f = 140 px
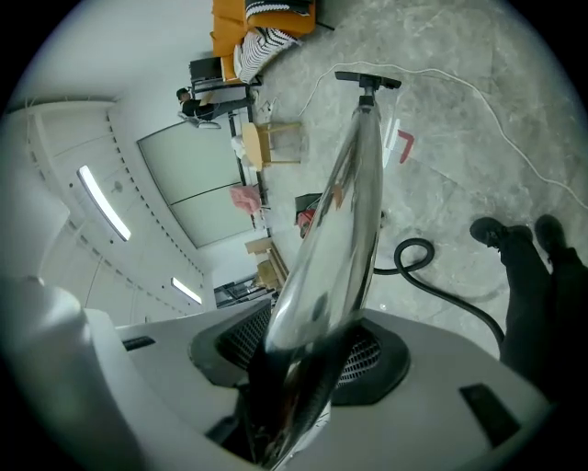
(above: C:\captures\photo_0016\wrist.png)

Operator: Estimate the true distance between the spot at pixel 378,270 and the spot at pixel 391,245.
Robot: 0.19 metres
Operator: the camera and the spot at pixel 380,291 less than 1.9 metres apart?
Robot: yes
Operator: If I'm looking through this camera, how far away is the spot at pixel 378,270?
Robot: 0.79 metres
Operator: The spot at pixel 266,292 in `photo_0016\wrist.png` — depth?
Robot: 8.23 metres
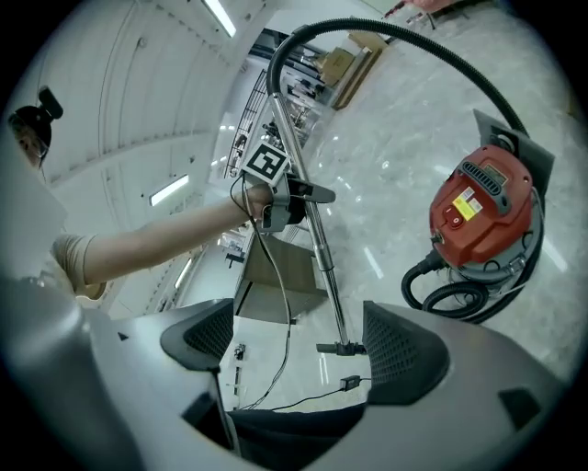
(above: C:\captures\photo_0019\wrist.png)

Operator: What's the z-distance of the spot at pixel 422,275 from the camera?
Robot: 0.53 metres
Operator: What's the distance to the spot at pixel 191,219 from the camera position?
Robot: 0.22 metres
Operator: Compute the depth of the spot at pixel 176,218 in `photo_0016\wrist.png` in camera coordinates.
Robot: 3.20 metres
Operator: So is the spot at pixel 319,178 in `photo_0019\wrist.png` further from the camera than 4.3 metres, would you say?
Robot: no
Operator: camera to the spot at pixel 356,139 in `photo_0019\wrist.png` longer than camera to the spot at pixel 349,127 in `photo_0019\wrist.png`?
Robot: no
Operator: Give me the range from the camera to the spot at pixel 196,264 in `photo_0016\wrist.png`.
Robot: 4.26 metres
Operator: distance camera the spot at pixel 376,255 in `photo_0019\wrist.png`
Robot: 0.86 metres
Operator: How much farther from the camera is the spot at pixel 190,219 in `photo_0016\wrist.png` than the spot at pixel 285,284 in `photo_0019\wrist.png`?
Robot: 2.50 metres
